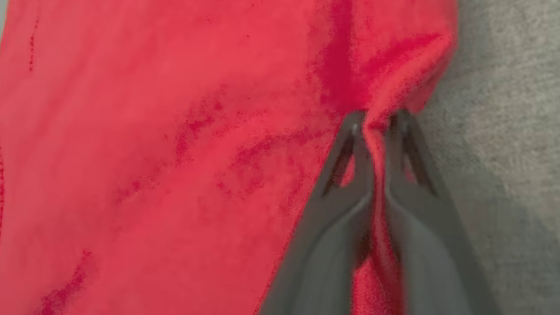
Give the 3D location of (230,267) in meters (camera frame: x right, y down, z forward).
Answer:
(-0.010, 0.023, 0.110)

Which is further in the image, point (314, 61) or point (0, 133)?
point (0, 133)

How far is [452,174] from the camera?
0.106 metres

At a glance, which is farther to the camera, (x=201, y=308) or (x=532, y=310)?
(x=201, y=308)

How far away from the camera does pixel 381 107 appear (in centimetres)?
9.6

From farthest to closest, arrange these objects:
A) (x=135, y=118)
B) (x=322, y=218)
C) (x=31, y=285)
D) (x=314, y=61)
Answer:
(x=31, y=285), (x=135, y=118), (x=314, y=61), (x=322, y=218)

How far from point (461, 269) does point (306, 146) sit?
46mm

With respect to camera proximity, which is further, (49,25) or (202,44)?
(49,25)

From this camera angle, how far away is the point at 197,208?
11.4cm

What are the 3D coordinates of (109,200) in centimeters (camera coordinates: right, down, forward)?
(-4.0, 1.0, 12.7)

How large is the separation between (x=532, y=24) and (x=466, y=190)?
1.53 inches

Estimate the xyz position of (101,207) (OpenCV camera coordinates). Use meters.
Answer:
(-0.042, 0.011, 0.129)

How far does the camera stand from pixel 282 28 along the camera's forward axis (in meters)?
0.101

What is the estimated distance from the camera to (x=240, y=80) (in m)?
0.105

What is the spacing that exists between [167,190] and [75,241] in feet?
0.103

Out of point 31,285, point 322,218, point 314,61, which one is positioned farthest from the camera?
point 31,285

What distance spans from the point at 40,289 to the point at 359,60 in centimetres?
10.1

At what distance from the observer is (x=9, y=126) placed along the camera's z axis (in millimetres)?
156

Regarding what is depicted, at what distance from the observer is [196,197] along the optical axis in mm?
114

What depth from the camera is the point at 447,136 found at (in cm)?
10.7

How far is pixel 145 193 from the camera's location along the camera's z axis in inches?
4.83

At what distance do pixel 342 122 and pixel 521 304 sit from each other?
0.164ft

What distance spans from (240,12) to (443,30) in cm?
4.5
